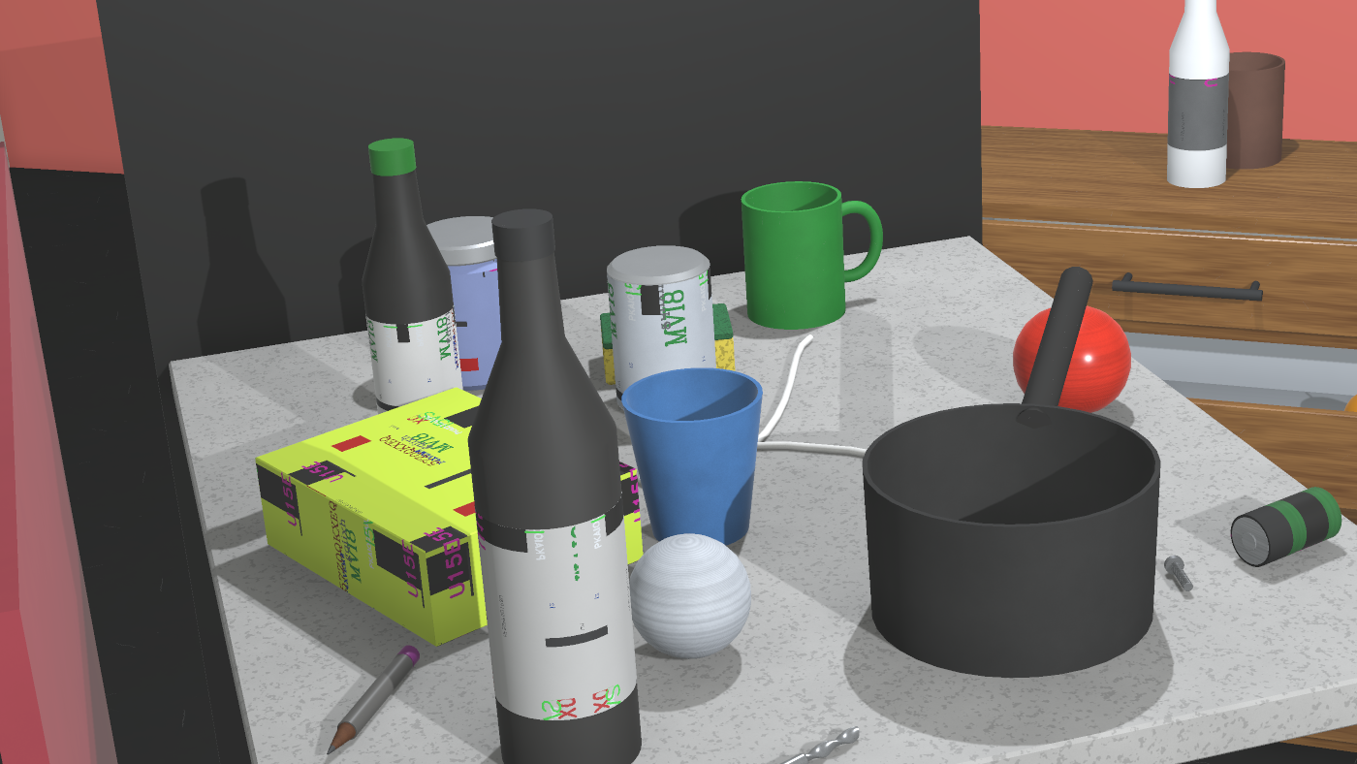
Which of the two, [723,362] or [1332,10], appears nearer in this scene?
[723,362]

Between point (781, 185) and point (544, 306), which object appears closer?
point (544, 306)

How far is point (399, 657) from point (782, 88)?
28.80 inches

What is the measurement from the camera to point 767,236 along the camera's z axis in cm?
175.7

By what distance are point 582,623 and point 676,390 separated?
0.337 metres

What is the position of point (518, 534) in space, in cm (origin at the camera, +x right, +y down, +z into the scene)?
(-8.0, 7.7, 113.6)

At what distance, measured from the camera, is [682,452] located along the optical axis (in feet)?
4.587

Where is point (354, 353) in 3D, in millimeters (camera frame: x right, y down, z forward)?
(-257, -23, 1793)

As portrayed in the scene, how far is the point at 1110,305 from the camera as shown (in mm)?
2319

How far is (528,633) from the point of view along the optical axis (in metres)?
1.157

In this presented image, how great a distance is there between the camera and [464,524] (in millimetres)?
1345

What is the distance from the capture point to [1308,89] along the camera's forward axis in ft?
12.467

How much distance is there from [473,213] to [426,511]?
0.512 m

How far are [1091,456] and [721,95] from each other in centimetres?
60.1

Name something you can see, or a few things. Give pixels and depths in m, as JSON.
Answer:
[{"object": "bottle", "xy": [551, 526], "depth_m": 1.132}, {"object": "bolt", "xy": [1177, 570], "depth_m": 1.352}]

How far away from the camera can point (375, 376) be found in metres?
1.549

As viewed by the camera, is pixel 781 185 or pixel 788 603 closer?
pixel 788 603

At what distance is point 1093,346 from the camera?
154.9 centimetres
